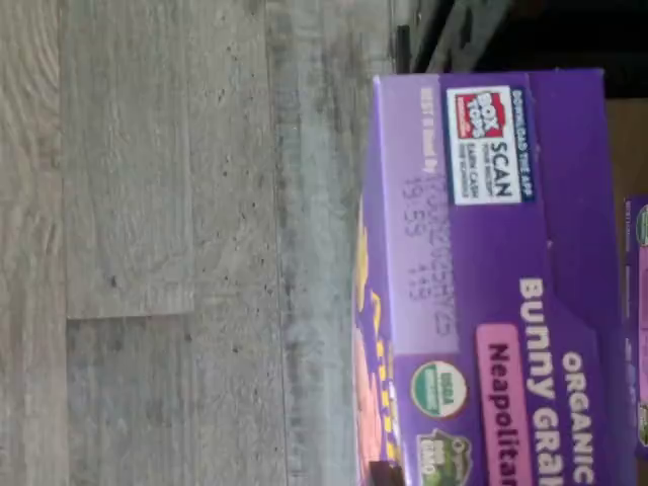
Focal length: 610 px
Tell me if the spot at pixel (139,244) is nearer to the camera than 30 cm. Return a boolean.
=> False
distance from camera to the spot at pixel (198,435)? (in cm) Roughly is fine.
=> Around 41 cm.
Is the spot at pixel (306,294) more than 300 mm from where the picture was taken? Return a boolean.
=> True
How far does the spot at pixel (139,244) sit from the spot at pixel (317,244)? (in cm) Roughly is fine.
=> Around 12 cm.
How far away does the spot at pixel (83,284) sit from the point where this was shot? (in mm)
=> Around 412 mm.
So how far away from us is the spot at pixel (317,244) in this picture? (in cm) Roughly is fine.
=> Around 42 cm.
